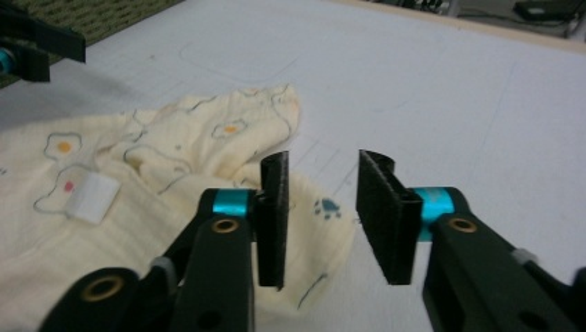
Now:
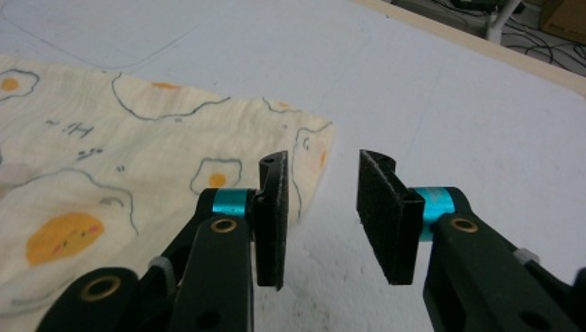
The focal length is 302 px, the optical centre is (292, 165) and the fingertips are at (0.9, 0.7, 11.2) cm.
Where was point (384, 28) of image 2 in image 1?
[457, 37]
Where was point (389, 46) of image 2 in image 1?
[462, 51]
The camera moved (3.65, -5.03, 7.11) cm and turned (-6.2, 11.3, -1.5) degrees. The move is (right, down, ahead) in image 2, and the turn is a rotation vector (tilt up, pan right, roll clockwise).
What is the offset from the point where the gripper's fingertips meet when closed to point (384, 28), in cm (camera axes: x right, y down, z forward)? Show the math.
Match in image 1: (457, 37)
Lens distortion: small
Without the rotation = (457, 37) rotated by (6.2, -11.3, 1.5) degrees = (396, 13)
Shift in y = 13 − 28 = -15 px
Pixels from centre = 13 − 165 = -152 px
Depth = (focal length × move down − pixels from centre × move ahead) / shift = (302 × (-5.03) − (-152) × 7.11) / (-15) = (-1519.06 − (-1080.72)) / (-15) = -438.34 / (-15) = 29.2 cm
Right of the camera = (x − centre x) × depth / focal length = (384 − 292) × 29.2 / 302 = 8.9 cm
Down from the camera = (y − centre y) × depth / focal length = (28 − 165) × 29.2 / 302 = -13.2 cm
From the fingertips = (right, down, depth) − fingertips = (8.9, -13.2, 29.2) − (0.9, 0.7, 11.2) = (8.0, -13.9, 18.0) cm
If I closed now, would that point be between the fingertips? no
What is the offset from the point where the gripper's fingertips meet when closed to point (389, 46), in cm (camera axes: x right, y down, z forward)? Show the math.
Match in image 1: (462, 51)
Lens distortion: small
Without the rotation = (462, 51) rotated by (6.2, -11.3, 1.5) degrees = (399, 27)
Shift in y = 27 − 46 = -19 px
Pixels from centre = 27 − 165 = -138 px
Depth = (focal length × move down − pixels from centre × move ahead) / shift = (302 × (-5.03) − (-138) × 7.11) / (-19) = (-1519.06 − (-981.18)) / (-19) = -537.88 / (-19) = 28.3 cm
Right of the camera = (x − centre x) × depth / focal length = (389 − 292) × 28.3 / 302 = 9.1 cm
Down from the camera = (y − centre y) × depth / focal length = (46 − 165) × 28.3 / 302 = -11.2 cm
From the fingertips = (right, down, depth) − fingertips = (9.1, -11.2, 28.3) − (0.9, 0.7, 11.2) = (8.2, -11.9, 17.1) cm
If I closed now, would that point be between the fingertips? no
